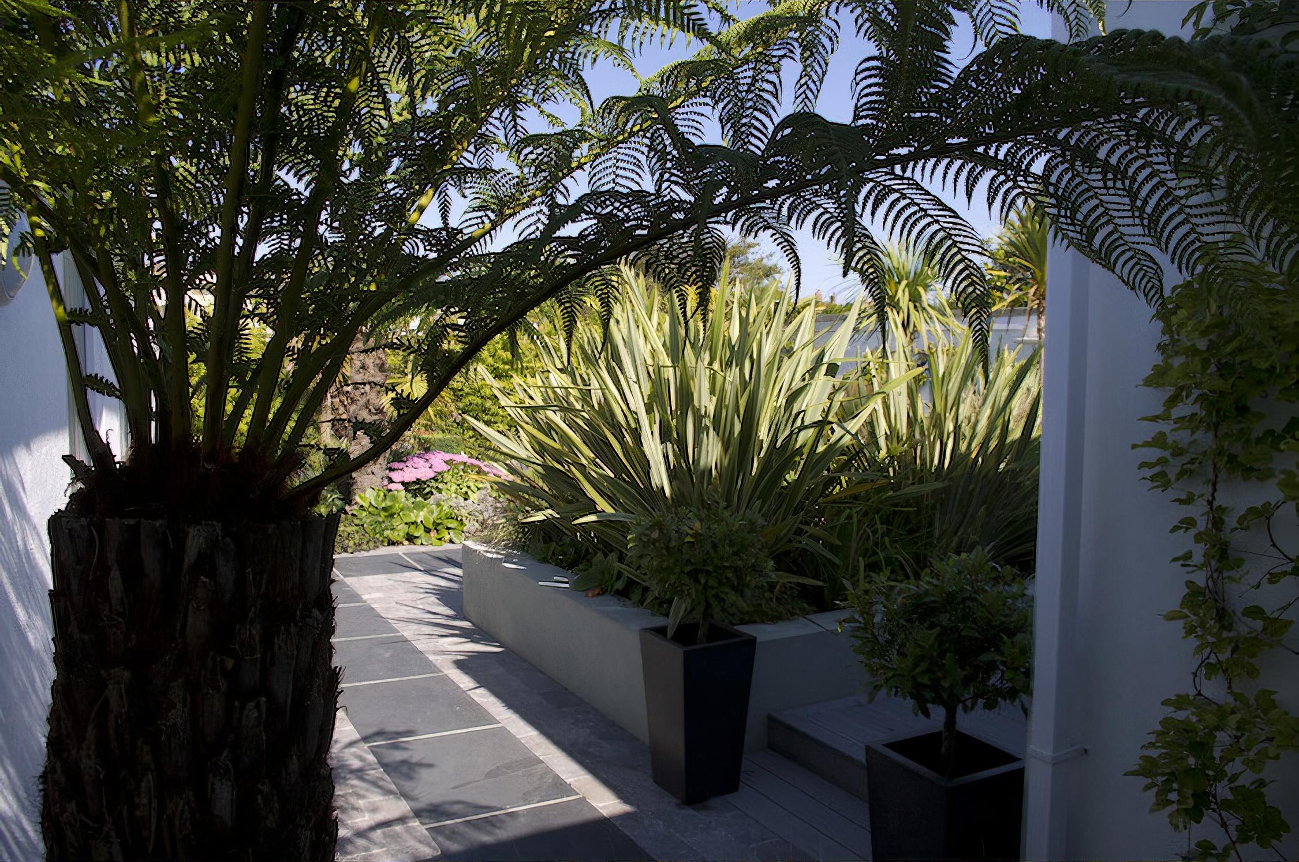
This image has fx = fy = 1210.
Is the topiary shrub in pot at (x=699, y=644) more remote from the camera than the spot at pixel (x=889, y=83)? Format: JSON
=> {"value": true}
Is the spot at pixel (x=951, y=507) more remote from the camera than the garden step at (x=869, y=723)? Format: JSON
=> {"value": true}
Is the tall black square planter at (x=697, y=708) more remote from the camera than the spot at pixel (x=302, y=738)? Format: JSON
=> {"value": true}
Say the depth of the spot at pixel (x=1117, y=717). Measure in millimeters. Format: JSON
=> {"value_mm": 3330}
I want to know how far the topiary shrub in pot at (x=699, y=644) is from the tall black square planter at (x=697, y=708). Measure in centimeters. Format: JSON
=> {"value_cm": 22.5}
